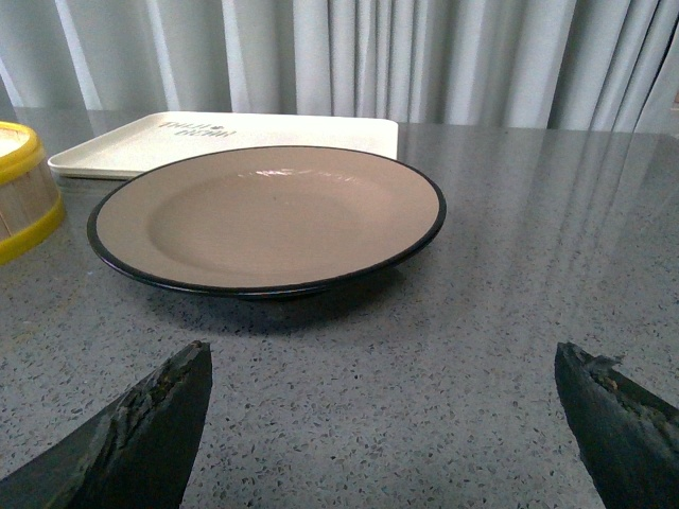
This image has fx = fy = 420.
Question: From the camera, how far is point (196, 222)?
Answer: 30.5 cm.

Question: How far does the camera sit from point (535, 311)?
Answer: 25.5 cm.

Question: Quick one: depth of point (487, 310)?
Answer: 25.4 cm.

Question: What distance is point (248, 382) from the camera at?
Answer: 20.2 cm.

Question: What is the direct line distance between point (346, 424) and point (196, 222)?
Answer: 19.1 cm.

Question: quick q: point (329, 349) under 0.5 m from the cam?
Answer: Yes.

